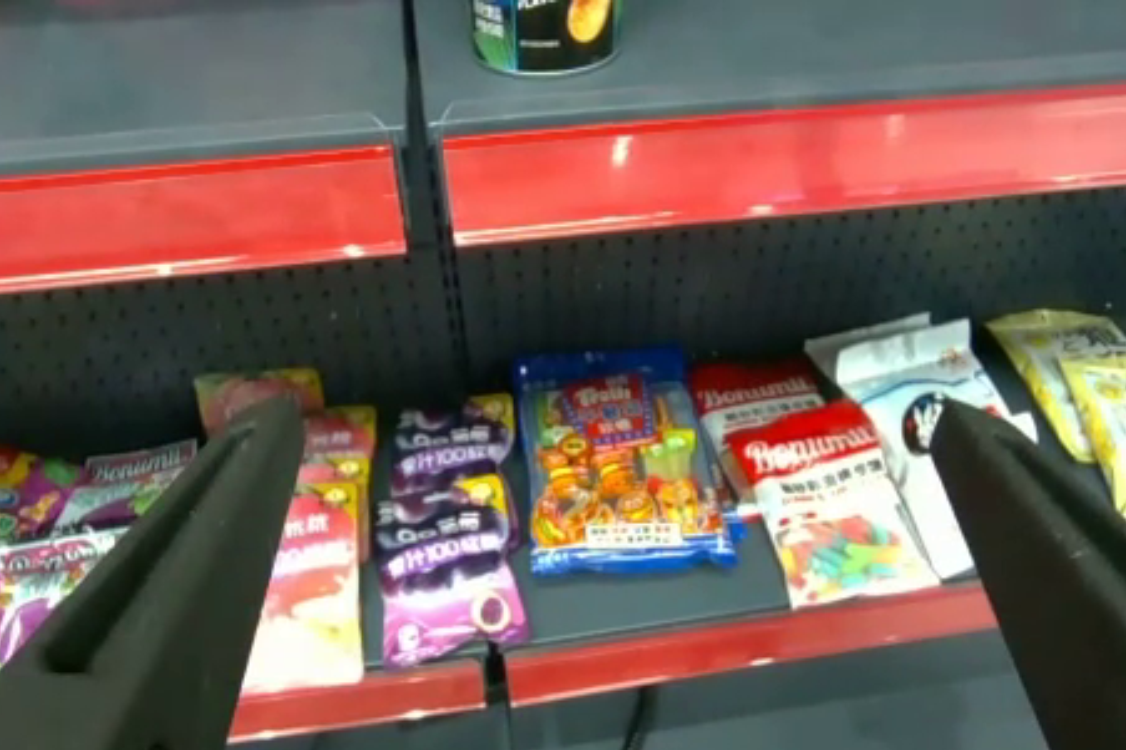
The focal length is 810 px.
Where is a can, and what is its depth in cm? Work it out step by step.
Position in the image: (571, 41)
Edge pixels: (474, 37), (616, 37)
Span in pixels = 616 - 474 = 142 px
Actual span ≈ 6.0 cm
Distance from the camera = focal length × actual span / span in pixels = 810 × 6.0 / 142 = 34.2 cm
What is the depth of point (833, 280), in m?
0.783
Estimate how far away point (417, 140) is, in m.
0.314
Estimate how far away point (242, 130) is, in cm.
29.5
